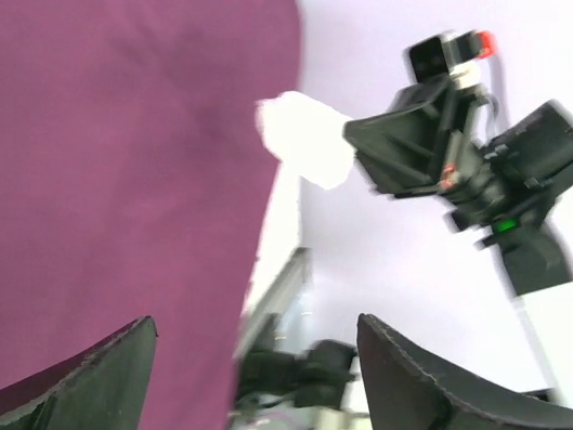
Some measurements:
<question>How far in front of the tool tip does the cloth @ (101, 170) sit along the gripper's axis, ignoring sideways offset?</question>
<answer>Approx. 154mm.</answer>
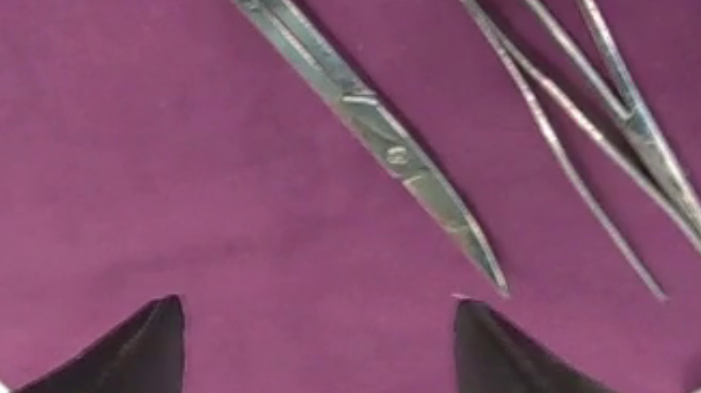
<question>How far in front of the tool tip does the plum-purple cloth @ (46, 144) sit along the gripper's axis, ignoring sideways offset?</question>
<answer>Approx. 67mm.</answer>
